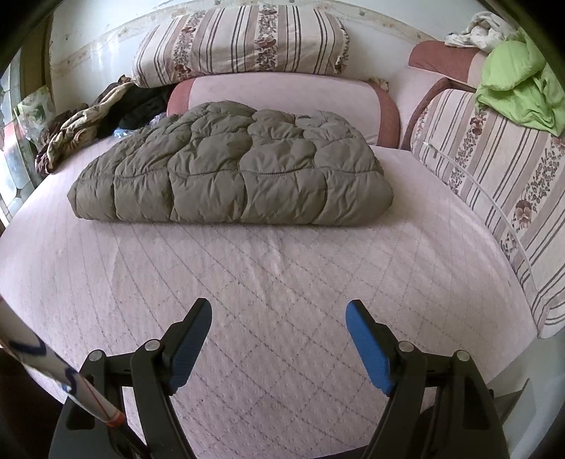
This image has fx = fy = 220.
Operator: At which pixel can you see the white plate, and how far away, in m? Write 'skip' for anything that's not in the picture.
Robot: skip
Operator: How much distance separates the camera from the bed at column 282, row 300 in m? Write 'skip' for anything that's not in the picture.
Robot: about 0.224 m
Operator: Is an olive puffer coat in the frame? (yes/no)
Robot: yes
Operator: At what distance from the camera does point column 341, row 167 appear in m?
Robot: about 0.263 m
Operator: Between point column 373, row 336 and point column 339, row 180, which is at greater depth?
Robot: point column 339, row 180
